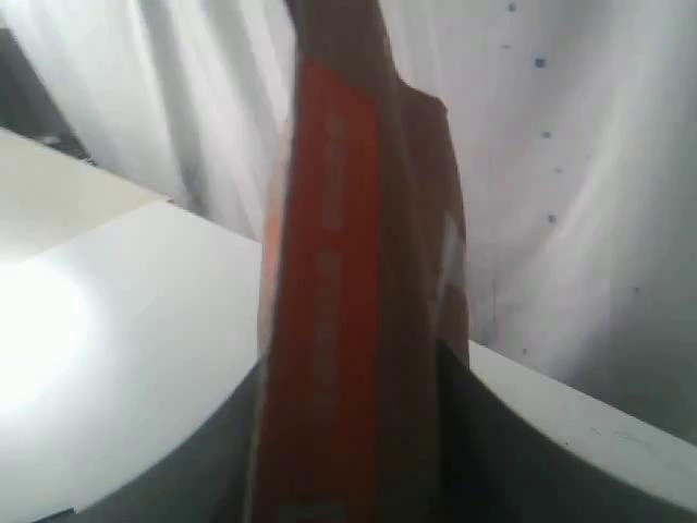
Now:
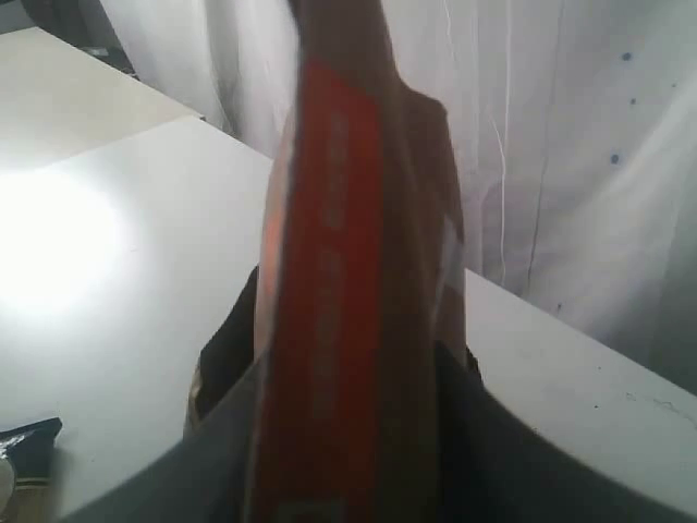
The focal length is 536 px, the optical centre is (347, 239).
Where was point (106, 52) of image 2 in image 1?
[58, 139]
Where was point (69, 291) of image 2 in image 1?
[56, 390]
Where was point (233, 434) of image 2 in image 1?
on the gripper
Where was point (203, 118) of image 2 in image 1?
[171, 201]
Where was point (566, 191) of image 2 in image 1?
[515, 248]
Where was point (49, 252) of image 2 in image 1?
[31, 352]
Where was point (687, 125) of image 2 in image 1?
[607, 190]
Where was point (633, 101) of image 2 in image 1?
[558, 171]
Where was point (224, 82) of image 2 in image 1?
[186, 165]
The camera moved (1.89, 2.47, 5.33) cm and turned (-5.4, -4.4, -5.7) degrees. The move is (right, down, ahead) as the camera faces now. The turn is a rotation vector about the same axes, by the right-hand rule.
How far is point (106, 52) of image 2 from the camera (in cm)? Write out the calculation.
Match in image 1: (58, 139)
Lens distortion: small
Corrected for the turn = (58, 139) rotated by (5.4, 4.4, 5.7) degrees = (116, 64)
Shift in y = 64 − 52 = 12 px
Pixels from centre = 64 − 239 = -175 px
Depth = (focal length × move down − pixels from centre × move ahead) / shift = (536 × 2.47 − (-175) × 5.33) / 12 = (1323.92 − (-932.75)) / 12 = 2256.67 / 12 = 188.1 cm
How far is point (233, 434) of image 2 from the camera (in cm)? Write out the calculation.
Match in image 1: it moves with the camera, so can't triangulate
Depth ≈ 7.7 cm
